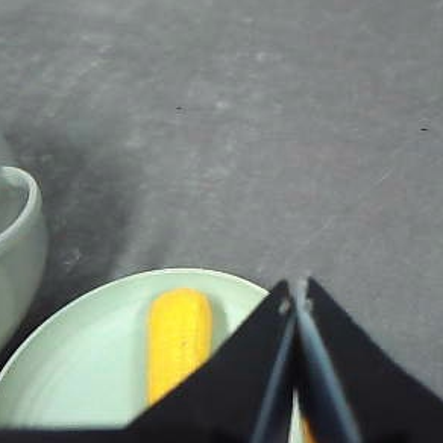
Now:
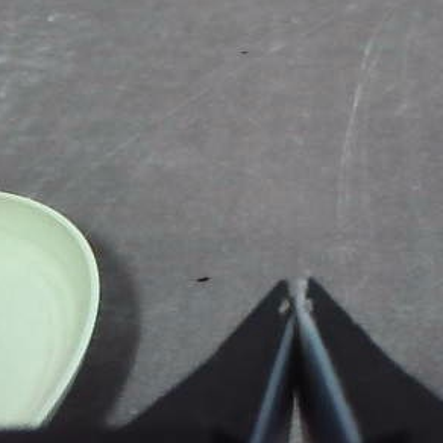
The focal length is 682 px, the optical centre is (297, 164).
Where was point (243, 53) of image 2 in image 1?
[424, 131]
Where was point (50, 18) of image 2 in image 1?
[259, 57]
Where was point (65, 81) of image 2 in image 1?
[277, 140]
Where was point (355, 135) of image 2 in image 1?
out of view
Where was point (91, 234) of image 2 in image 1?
hidden
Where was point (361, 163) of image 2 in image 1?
out of view
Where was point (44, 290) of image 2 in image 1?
hidden
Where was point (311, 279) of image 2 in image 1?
out of view
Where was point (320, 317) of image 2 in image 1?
on the gripper
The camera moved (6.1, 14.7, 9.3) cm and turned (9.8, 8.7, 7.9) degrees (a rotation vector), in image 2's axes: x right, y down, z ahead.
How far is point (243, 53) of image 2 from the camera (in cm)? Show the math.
In image 1: (424, 131)
Lens distortion: small
Corrected for the turn = (424, 131) rotated by (-9.8, -8.7, -7.9) degrees = (322, 238)
Parallax in y = 238 - 53 = 185 px
Pixels from centre = 238 - 164 = 74 px
Depth = (focal length * move down - pixels from centre * move ahead) / parallax = (682 * 14.7 - 74 * 9.3) / 185 = (10025.4 - 688.2) / 185 = 9337.2 / 185 = 50.5 cm
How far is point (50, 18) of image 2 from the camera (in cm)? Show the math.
In image 1: (259, 57)
Lens distortion: small
Corrected for the turn = (259, 57) rotated by (-9.8, -8.7, -7.9) degrees = (148, 187)
Parallax in y = 187 - 18 = 169 px
Pixels from centre = 187 - 164 = 23 px
Depth = (focal length * move down - pixels from centre * move ahead) / parallax = (682 * 14.7 - 23 * 9.3) / 169 = (10025.4 - 213.9) / 169 = 9811.5 / 169 = 58.1 cm
